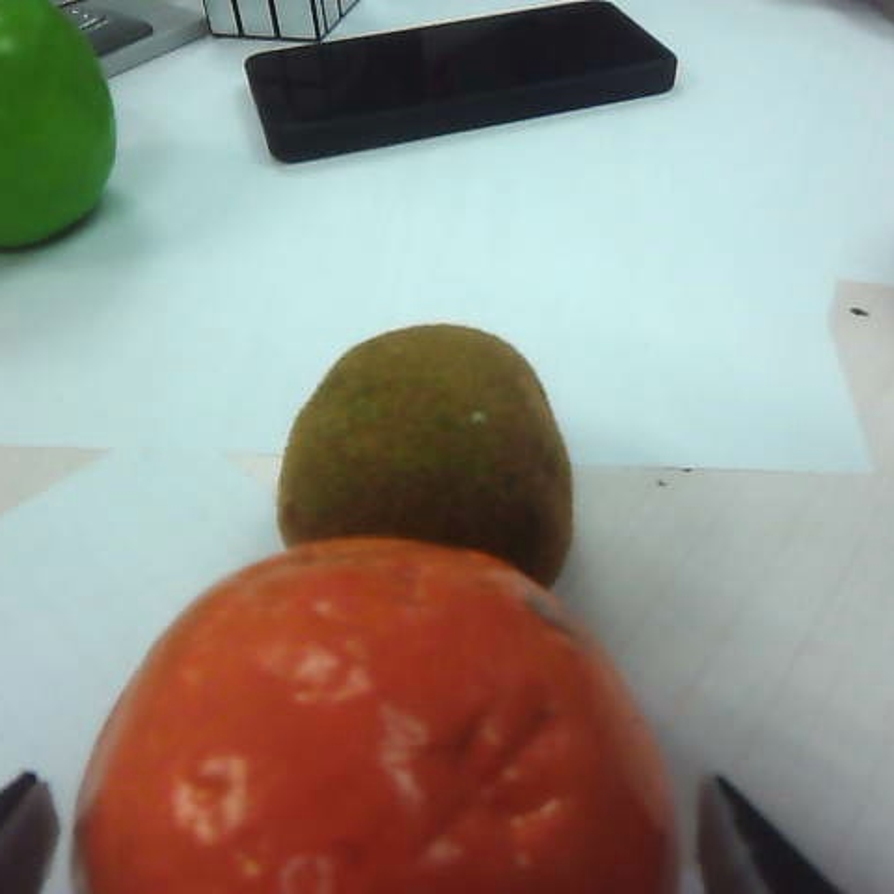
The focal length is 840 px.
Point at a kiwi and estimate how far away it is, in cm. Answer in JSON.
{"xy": [429, 453], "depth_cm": 14.6}
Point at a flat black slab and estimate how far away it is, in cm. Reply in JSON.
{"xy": [460, 75], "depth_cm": 34.1}
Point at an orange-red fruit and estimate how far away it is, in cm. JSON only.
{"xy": [379, 736], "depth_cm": 8.1}
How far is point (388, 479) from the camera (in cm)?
14.4
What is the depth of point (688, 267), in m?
0.263
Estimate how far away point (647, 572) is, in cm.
18.7
